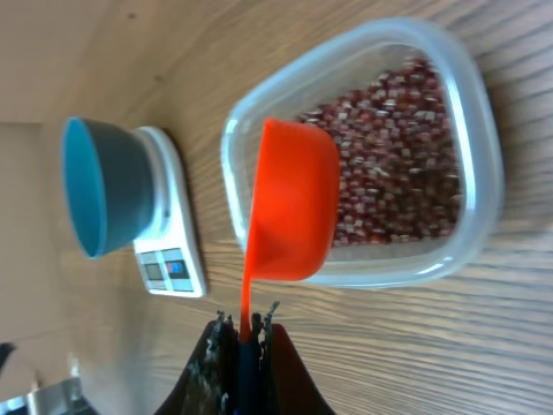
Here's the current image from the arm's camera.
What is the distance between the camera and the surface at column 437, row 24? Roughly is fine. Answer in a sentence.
The camera is separated from the surface at column 437, row 24 by 0.21 metres.

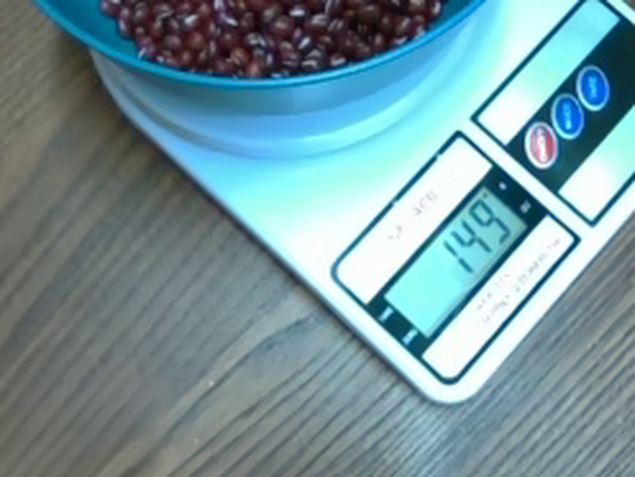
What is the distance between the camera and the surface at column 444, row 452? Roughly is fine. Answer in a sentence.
The camera is separated from the surface at column 444, row 452 by 0.28 metres.

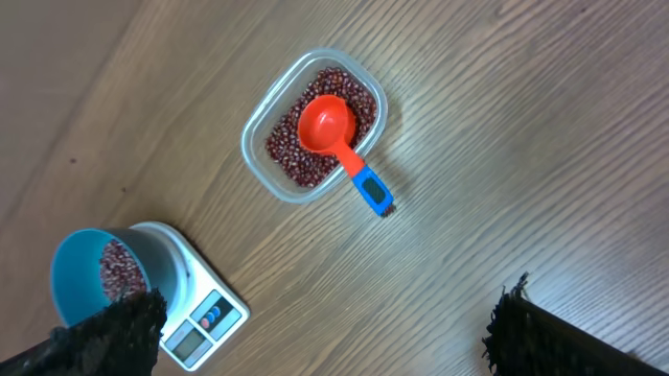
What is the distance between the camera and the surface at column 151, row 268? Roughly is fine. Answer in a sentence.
The camera is separated from the surface at column 151, row 268 by 0.41 metres.

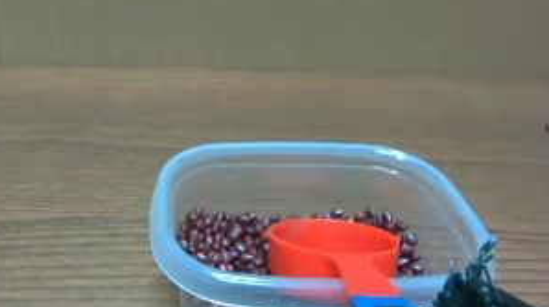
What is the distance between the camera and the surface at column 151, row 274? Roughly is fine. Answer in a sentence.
The camera is separated from the surface at column 151, row 274 by 0.36 metres.

